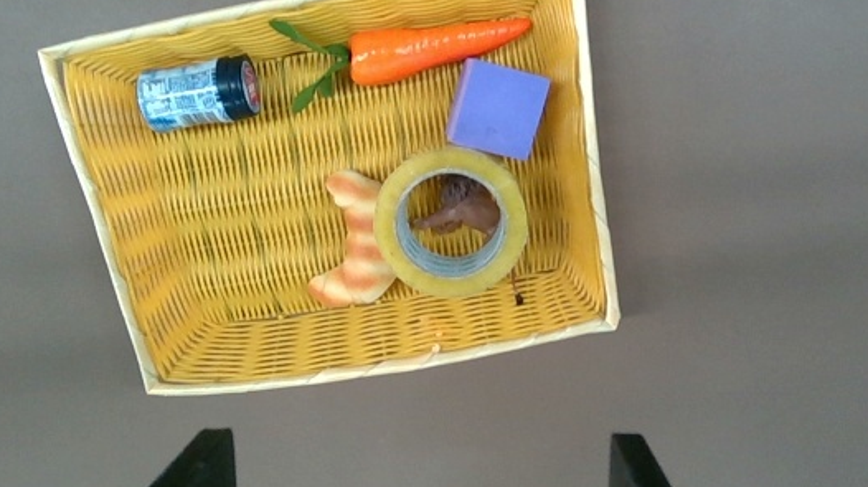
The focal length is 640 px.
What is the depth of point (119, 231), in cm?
48.7
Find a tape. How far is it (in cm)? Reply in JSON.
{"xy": [436, 274], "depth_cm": 47.6}
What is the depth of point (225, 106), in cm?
47.3
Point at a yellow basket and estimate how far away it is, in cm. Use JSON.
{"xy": [215, 220], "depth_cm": 54.1}
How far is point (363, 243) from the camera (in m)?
0.512
